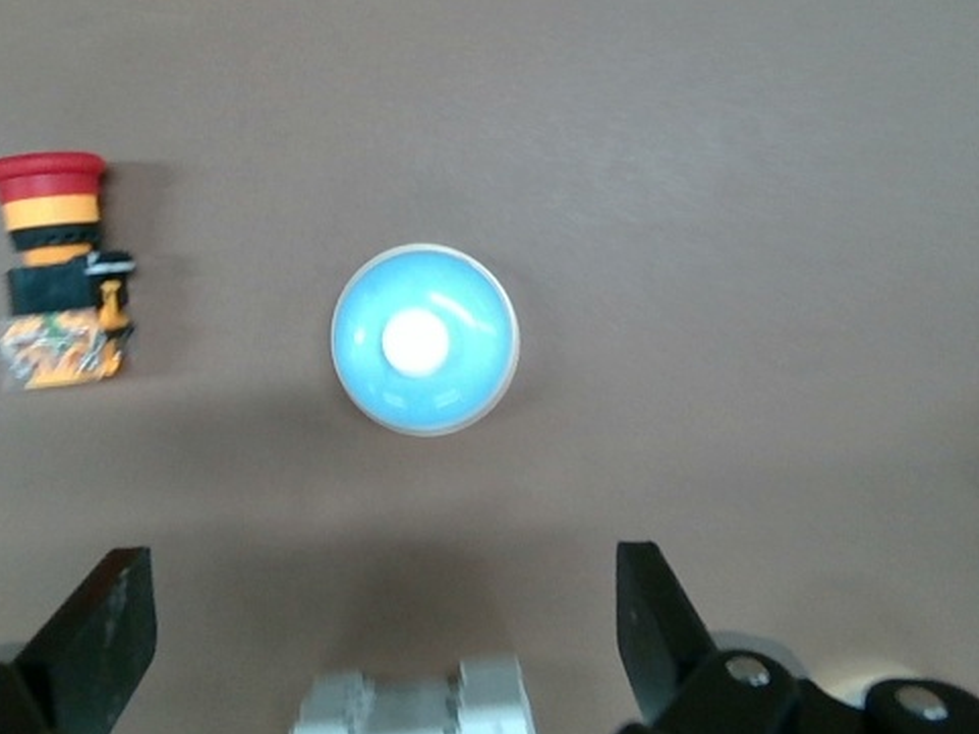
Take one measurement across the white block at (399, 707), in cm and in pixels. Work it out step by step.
True size ≈ 7.5 cm
Edges: (302, 707), (530, 707)
Apparent size = 530 - 302 = 228 px
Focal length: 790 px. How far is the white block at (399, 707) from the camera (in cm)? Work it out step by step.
Distance from the camera = focal length × true size / apparent size = 790 × 7.5 / 228 = 26.0 cm
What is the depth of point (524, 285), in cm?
28.0
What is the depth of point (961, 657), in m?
0.27
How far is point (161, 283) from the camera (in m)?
0.29
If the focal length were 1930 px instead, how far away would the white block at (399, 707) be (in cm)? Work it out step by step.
Distance from the camera = focal length × true size / apparent size = 1930 × 7.5 / 228 = 63.5 cm
